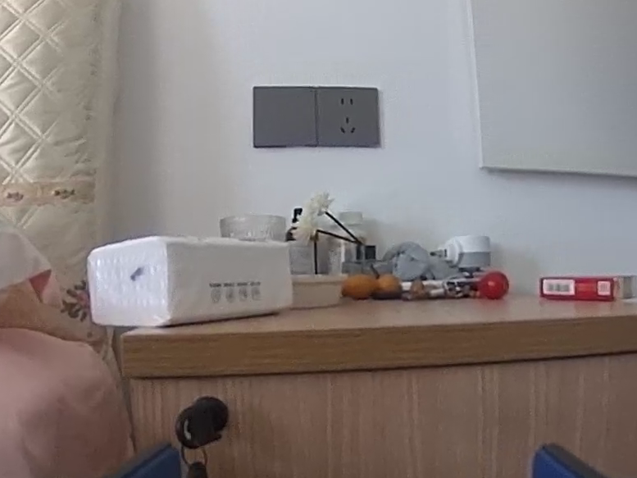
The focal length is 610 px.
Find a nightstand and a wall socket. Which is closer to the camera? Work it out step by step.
Nightstand: pixel (370, 461), depth: about 36.8 cm
Wall socket: pixel (348, 110), depth: about 80.2 cm
Compare the depths: 36.8 < 80.2
Answer: nightstand
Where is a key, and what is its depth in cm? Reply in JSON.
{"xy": [197, 475], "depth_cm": 32.9}
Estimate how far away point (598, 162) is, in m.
0.851
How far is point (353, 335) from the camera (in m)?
0.353
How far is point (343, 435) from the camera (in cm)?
36.5
